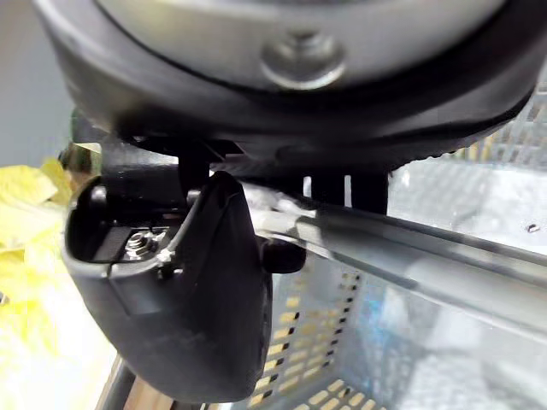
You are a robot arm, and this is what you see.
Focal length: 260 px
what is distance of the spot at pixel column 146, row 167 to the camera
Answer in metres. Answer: About 0.062 metres from the camera.
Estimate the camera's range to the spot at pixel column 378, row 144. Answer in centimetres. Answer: Close to 6.0 centimetres.
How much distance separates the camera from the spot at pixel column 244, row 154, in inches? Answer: I'd estimate 2.7 inches.
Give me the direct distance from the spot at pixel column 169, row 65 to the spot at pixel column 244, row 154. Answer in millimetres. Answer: Best guess: 27 millimetres.
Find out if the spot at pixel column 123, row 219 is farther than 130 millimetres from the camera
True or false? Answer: false
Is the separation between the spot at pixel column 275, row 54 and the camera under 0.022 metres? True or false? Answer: false
